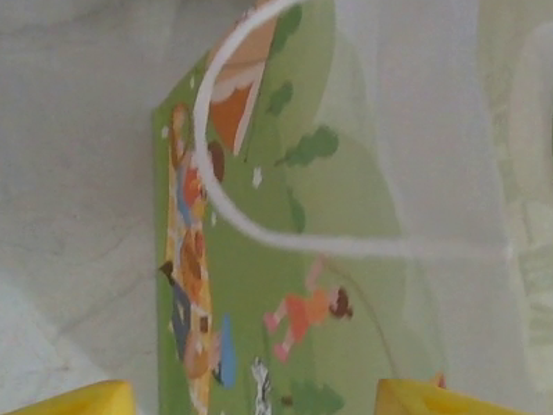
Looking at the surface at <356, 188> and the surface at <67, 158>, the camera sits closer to the surface at <356, 188>.
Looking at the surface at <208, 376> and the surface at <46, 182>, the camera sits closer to the surface at <208, 376>.
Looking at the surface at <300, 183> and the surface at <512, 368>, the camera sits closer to the surface at <512, 368>.
